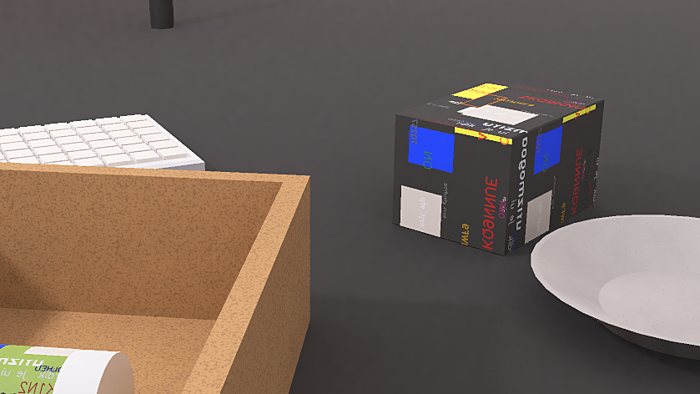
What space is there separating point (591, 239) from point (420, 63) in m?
0.528

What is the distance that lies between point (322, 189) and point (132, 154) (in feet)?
0.433

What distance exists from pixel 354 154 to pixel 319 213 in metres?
0.126

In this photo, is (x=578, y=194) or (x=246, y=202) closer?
(x=246, y=202)

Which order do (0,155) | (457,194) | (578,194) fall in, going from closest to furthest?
(457,194) → (578,194) → (0,155)

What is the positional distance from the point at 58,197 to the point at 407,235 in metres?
0.216

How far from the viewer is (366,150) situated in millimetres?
780

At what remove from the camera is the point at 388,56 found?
1.100m

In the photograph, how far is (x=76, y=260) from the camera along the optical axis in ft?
1.640

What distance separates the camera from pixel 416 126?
0.605 metres

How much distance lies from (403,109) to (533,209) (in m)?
0.305

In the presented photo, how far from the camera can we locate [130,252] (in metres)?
0.496

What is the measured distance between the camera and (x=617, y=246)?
0.574 metres

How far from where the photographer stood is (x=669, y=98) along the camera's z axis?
94.6 centimetres

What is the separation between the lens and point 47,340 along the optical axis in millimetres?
481

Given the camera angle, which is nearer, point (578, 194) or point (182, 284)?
point (182, 284)

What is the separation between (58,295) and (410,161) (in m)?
0.219

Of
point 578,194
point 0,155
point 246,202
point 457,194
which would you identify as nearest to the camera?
point 246,202

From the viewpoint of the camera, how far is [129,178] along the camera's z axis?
48.3cm

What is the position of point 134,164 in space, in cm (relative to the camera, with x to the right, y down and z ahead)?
(-14.4, -2.2, 69.6)

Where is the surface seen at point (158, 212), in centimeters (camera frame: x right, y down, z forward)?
(-9.0, 0.7, 48.7)

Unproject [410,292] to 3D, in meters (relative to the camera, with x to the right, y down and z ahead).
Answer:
(0.031, 0.050, 0.544)

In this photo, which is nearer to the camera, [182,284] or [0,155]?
[182,284]
